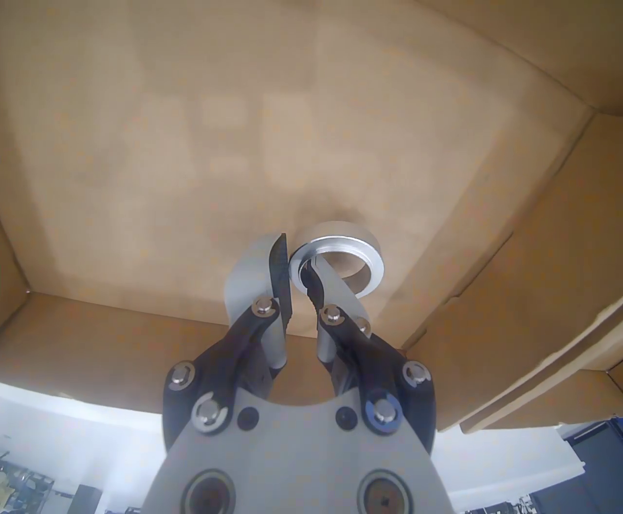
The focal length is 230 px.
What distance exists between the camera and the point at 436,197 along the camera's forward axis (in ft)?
0.417

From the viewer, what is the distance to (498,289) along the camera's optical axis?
137mm

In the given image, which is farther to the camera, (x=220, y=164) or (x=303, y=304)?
(x=303, y=304)

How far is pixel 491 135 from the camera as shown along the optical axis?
0.362ft

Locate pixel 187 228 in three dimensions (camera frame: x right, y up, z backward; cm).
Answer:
(-6.4, 1.6, -13.0)

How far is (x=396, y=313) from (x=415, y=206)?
8.6 cm

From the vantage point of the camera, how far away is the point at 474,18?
0.267 feet

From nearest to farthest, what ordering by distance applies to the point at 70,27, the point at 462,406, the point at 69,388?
the point at 70,27 < the point at 69,388 < the point at 462,406

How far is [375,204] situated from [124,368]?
18.1cm

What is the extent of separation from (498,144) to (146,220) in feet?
0.626

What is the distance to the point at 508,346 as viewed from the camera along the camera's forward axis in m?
0.125

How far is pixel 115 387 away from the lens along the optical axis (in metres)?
0.131

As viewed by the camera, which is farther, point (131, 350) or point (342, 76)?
point (131, 350)

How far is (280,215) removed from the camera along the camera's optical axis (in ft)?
0.423

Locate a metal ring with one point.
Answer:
(336,240)

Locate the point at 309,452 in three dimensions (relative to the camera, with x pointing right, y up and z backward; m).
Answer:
(0.002, -0.044, -0.051)

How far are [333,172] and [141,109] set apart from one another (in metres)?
0.091

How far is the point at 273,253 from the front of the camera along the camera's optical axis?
0.122 m
